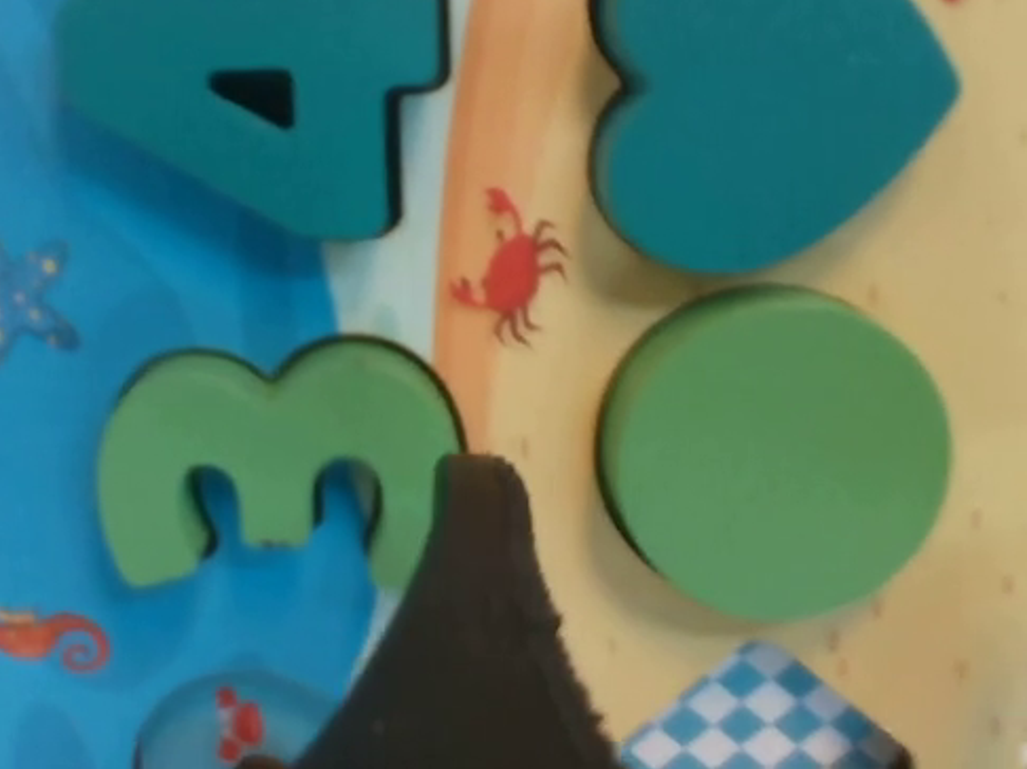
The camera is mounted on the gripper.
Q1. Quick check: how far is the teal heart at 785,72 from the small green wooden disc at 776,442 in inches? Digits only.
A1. 1.4

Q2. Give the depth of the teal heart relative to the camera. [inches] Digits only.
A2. 4.9

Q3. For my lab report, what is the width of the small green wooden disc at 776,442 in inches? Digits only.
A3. 1.4

